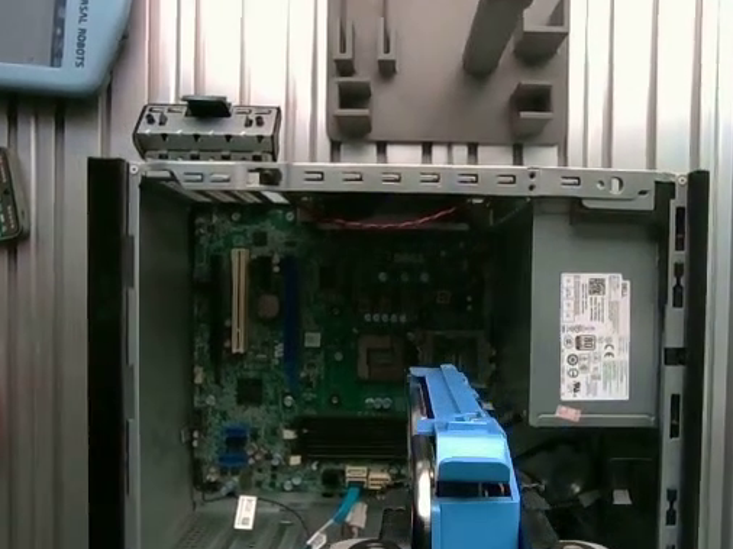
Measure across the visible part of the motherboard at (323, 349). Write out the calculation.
True span ≈ 24.6 cm
Edges: (195, 349), (490, 351)
Span in pixels = √((490 - 195)² + (351 - 349)²) = 295 px
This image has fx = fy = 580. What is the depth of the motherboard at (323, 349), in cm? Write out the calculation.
Depth = focal length · true span / span in pixels = 580 · 24.6 / 295 = 48.4 cm
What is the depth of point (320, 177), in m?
0.326
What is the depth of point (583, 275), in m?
0.347
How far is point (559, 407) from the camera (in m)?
0.349
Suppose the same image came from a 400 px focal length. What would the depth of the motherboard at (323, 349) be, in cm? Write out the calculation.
Depth = focal length · true span / span in pixels = 400 · 24.6 / 295 = 33.4 cm
